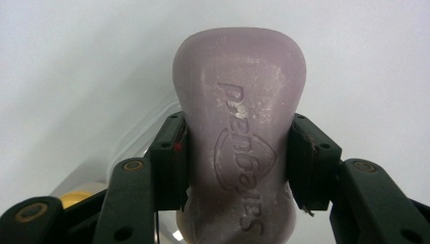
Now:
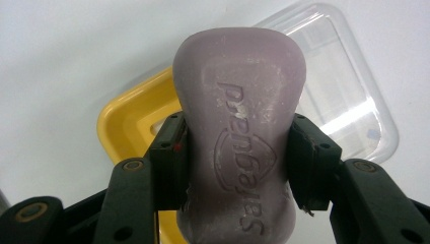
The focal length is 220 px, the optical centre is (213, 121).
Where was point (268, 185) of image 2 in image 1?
moved
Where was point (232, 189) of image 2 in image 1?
moved
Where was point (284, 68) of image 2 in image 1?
moved
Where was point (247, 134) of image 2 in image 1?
moved
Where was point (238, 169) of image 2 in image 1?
moved
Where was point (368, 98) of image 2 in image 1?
hidden
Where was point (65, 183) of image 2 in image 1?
out of view
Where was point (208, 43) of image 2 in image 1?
moved
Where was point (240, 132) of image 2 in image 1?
moved
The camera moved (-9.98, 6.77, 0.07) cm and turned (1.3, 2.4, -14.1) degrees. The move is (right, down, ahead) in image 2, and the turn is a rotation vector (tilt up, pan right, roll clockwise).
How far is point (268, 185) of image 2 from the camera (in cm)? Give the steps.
In image 1: it moved, so can't triangulate
Depth by eye ≈ 8.1 cm
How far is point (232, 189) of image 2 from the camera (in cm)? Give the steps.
In image 1: it moved, so can't triangulate
Depth by eye ≈ 8.0 cm
